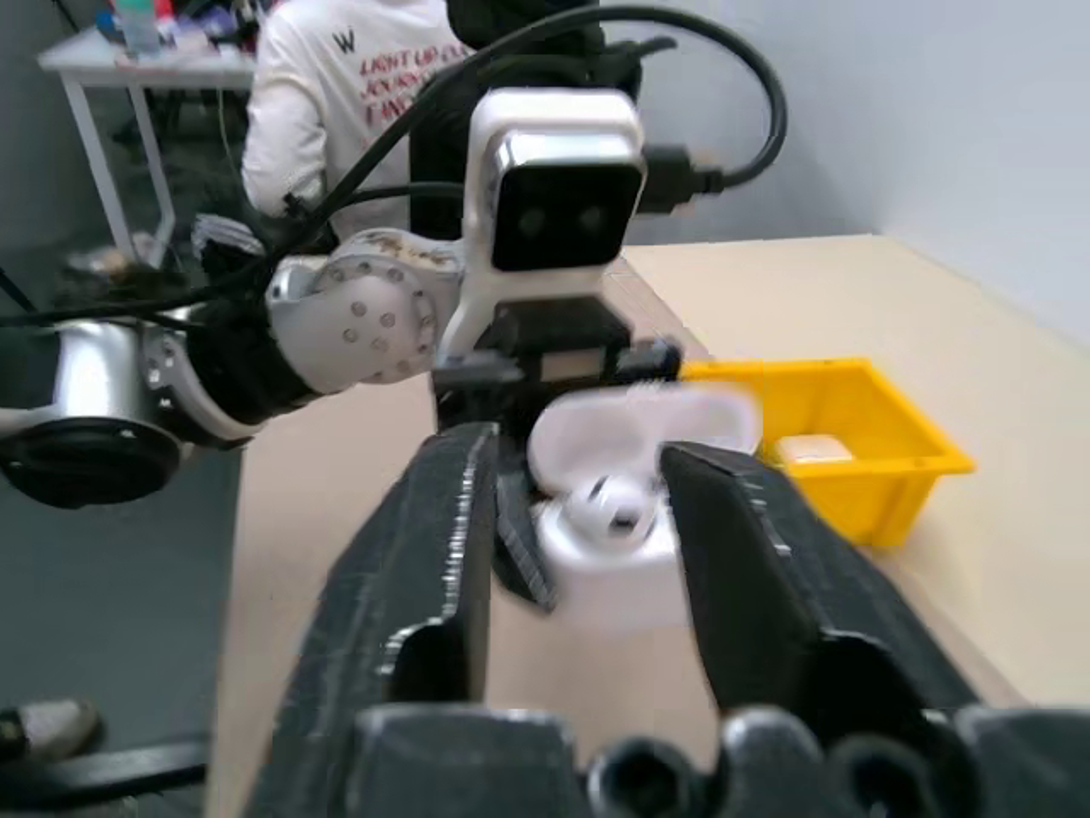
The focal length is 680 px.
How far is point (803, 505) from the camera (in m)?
0.07
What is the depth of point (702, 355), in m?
0.60
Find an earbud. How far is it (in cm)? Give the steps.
Location: (610, 510)
Edge pixels: (574, 493), (649, 530)
Span in the image = √((649 - 574)² + (530 - 493)²) = 84 px
Physical span ≈ 1.9 cm
Distance = focal length × physical span / span in the image = 680 × 1.9 / 84 = 15.4 cm
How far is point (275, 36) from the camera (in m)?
1.03
